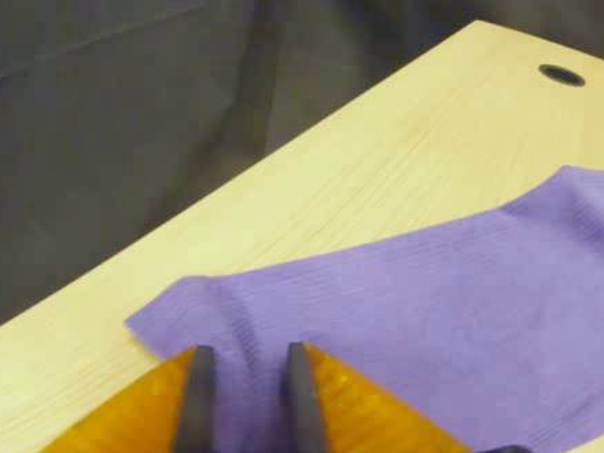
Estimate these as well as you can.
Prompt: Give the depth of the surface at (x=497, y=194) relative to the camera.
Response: 23.5cm.

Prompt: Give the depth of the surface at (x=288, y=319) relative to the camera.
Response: 15.7cm.

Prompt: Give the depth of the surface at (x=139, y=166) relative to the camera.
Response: 74.8cm.

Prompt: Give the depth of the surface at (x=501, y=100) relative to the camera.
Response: 32.7cm.

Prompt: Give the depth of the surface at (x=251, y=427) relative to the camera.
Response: 11.9cm.

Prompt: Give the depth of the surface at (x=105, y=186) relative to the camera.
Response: 70.9cm.

